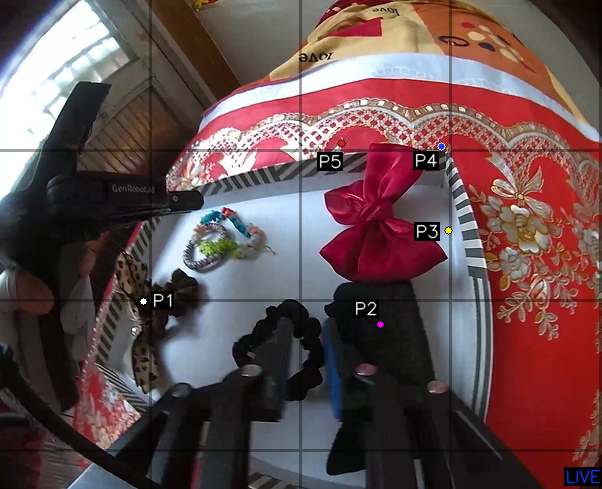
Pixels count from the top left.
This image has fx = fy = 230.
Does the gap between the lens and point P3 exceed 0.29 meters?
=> Nope
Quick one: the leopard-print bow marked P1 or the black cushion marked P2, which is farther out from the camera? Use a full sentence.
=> Between the black cushion marked P2 and the leopard-print bow marked P1, the more distant from the lens is the leopard-print bow.
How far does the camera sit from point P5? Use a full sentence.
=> The camera is separated from point P5 by 0.21 meters.
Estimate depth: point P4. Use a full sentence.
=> The scene depth at point P4 is 0.17 meters.
